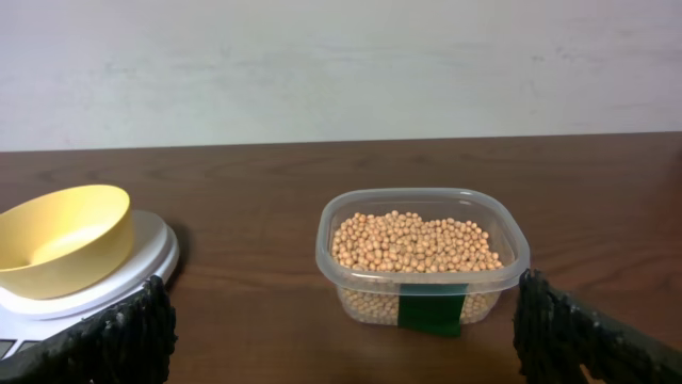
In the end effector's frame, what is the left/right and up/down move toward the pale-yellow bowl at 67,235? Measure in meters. Left: 0.265 meters, down: 0.108 meters
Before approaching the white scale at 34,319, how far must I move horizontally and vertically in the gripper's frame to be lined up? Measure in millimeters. Left: 243 millimeters, down: 136 millimeters
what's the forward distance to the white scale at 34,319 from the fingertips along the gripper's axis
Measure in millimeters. 132 millimeters
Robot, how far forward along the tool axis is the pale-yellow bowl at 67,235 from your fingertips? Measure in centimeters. 21.2 centimeters
